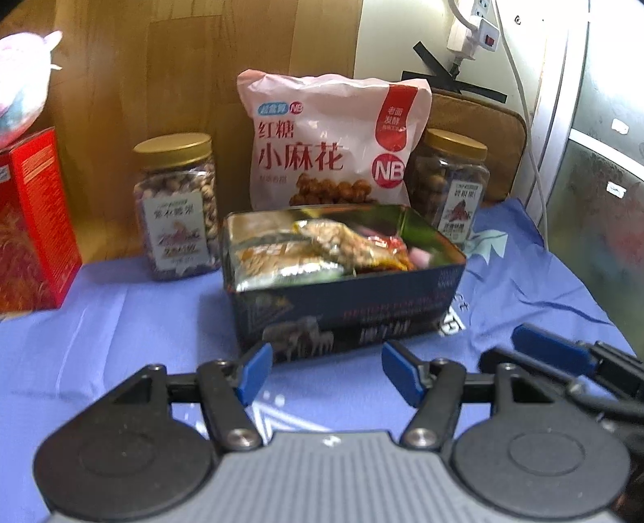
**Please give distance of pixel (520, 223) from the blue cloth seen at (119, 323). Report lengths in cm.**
I get 64.6 cm.

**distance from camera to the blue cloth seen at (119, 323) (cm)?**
25.6 cm, roughly.

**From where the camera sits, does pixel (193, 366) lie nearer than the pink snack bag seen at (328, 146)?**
Yes.

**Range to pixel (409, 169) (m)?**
About 0.407 m.

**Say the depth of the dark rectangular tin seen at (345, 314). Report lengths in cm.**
23.5 cm.

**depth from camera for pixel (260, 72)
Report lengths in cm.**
Somewhere near 30.3 cm.

